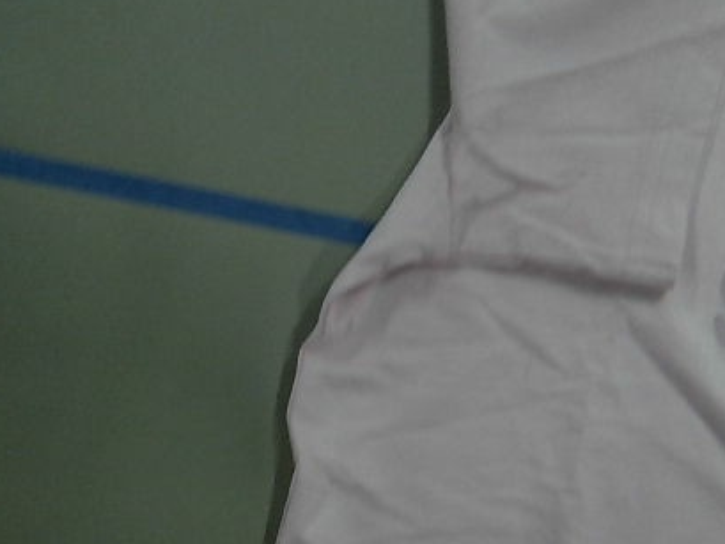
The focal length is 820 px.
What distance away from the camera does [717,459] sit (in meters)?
0.292

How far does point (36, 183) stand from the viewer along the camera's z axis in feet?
0.912

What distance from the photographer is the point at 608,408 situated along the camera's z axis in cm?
29.0

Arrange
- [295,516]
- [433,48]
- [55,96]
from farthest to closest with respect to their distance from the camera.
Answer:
[433,48]
[55,96]
[295,516]

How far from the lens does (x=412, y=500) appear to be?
271mm

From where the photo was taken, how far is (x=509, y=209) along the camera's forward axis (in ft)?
0.996

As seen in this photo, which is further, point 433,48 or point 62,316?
point 433,48

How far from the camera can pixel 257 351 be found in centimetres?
27.6

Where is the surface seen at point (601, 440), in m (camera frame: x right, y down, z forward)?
(0.083, 0.058, 0.286)

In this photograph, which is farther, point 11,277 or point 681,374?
point 681,374

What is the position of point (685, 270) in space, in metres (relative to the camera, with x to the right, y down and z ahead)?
(0.118, 0.000, 0.310)

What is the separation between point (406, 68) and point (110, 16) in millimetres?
109

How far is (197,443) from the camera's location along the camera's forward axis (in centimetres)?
26.5

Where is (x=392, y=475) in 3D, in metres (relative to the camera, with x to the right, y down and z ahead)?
(0.010, 0.068, 0.272)

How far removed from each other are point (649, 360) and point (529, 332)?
0.045 meters

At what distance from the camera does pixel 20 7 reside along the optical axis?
0.963 feet

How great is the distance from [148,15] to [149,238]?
0.275 feet

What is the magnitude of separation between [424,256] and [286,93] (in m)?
0.078

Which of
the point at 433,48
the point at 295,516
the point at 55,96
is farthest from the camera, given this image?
the point at 433,48

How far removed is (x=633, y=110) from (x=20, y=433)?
0.249m

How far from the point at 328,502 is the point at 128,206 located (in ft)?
0.397

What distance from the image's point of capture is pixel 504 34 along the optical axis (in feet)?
1.057
